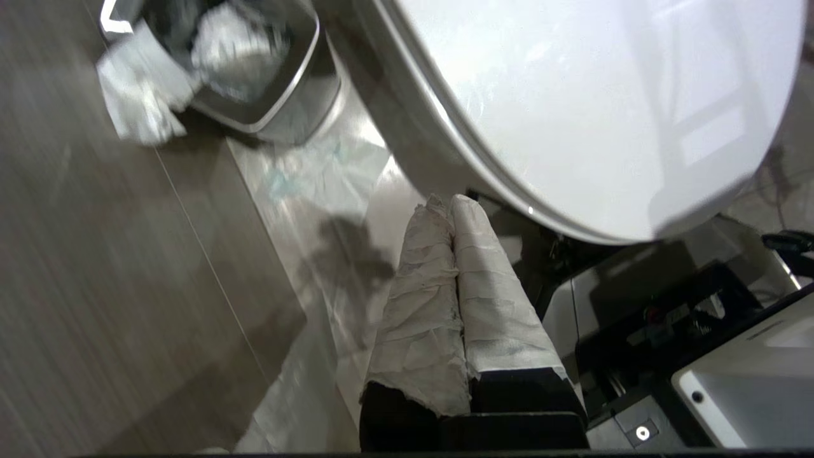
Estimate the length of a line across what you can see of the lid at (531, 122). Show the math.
Actual span: about 61.5 cm
Endpoints: (380, 122), (781, 122)
Span in the image = 781 - 380 = 401 px
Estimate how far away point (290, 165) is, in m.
0.822
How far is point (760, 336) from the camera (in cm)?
40.0
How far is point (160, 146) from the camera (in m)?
0.546
